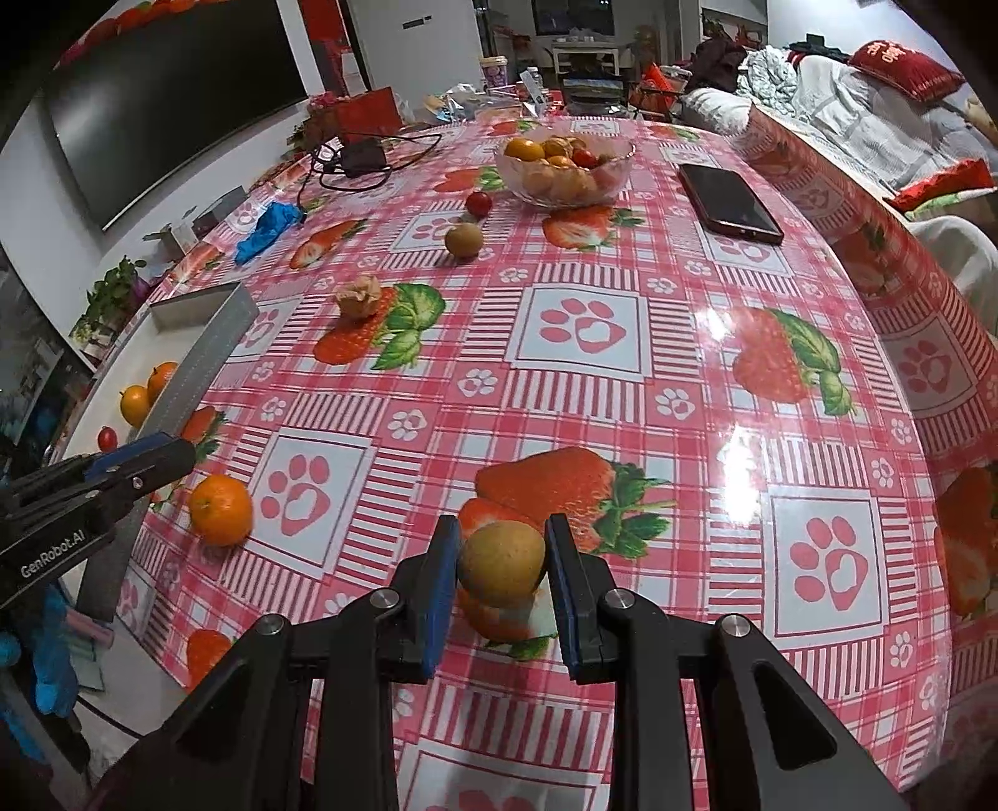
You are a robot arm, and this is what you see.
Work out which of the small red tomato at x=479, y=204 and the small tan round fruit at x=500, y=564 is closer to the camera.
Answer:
small tan round fruit
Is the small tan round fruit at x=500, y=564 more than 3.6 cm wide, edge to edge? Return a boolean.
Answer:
false
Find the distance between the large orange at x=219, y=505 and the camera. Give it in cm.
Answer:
14.2
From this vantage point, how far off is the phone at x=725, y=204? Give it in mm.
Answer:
258
